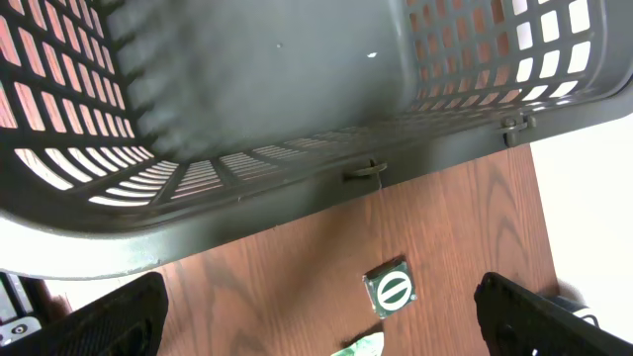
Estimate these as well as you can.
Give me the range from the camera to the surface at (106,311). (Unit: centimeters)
7.4 cm
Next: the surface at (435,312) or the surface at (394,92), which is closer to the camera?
the surface at (394,92)
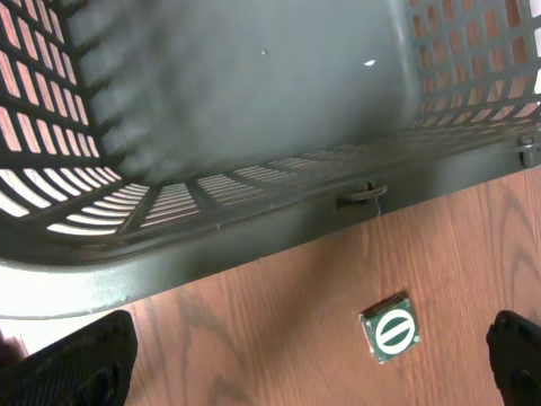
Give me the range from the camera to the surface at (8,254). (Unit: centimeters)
13.5 cm
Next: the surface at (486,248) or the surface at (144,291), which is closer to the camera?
the surface at (144,291)
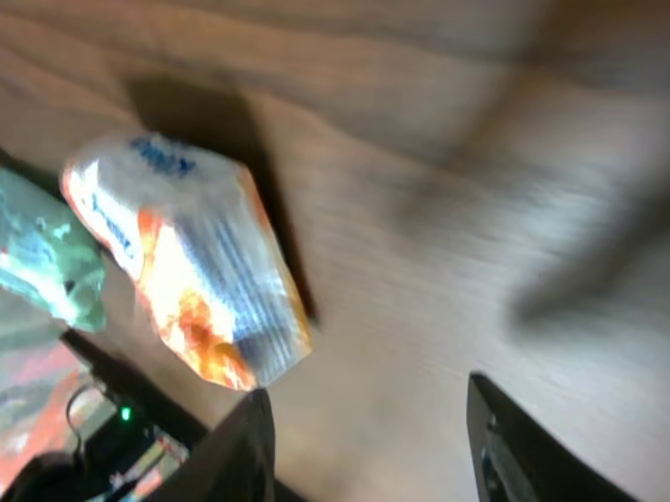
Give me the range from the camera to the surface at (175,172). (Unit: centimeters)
11.7 cm
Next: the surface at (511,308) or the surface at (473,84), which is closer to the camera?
the surface at (473,84)
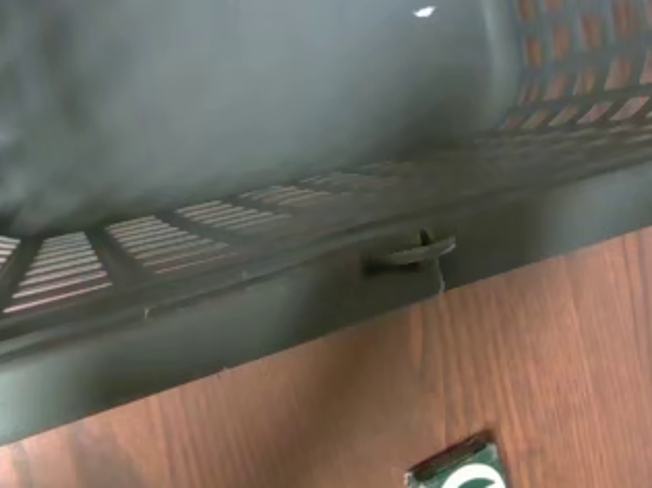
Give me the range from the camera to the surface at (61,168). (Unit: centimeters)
36.5 cm
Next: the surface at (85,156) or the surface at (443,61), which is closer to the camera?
the surface at (85,156)
